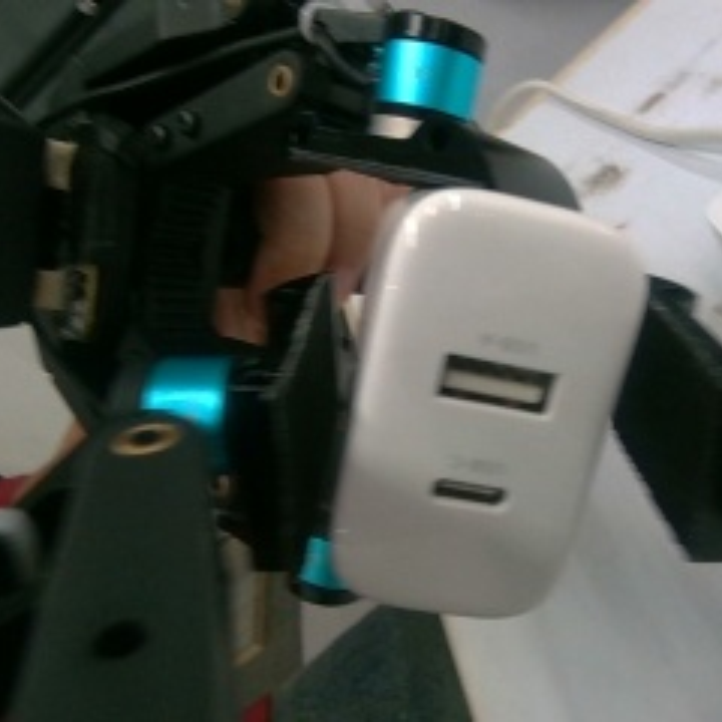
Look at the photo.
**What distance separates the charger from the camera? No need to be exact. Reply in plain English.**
It's 8 cm away.

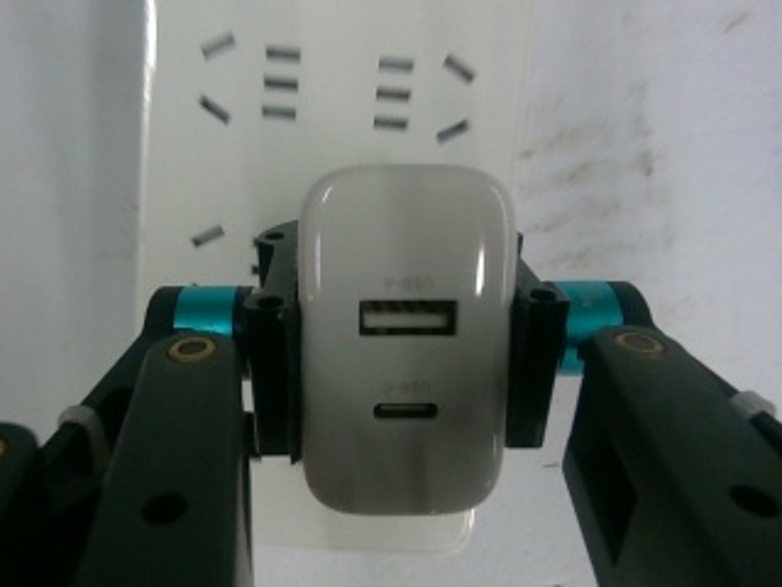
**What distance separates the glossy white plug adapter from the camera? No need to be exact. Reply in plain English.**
It's 8 cm away.

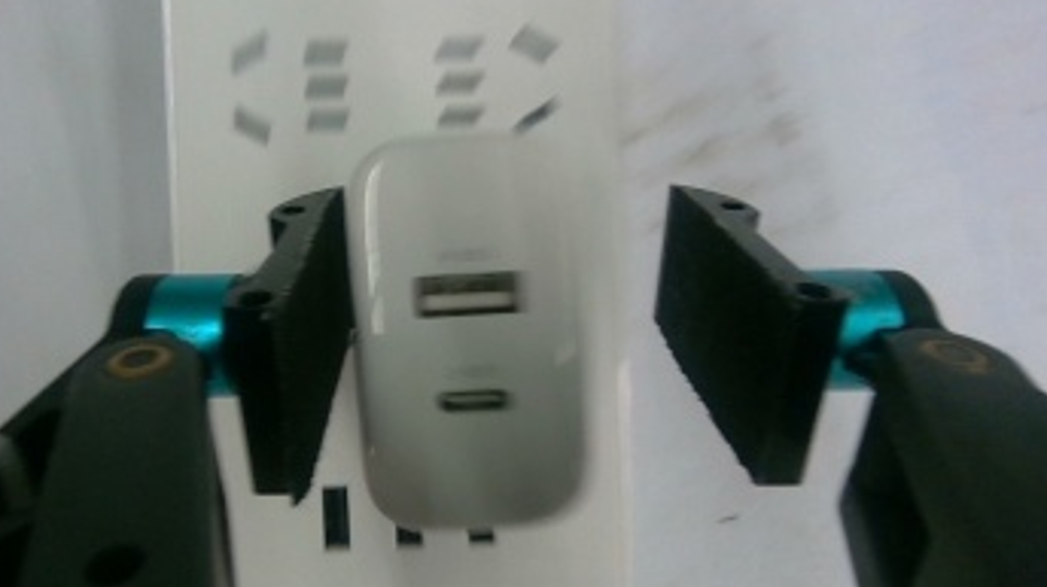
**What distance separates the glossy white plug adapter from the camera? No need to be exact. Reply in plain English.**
It's 11 cm away.

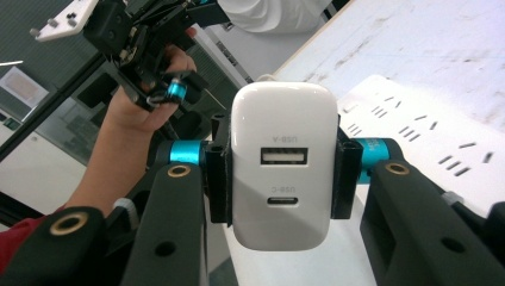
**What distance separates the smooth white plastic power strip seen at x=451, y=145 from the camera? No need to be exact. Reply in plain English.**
It's 16 cm away.

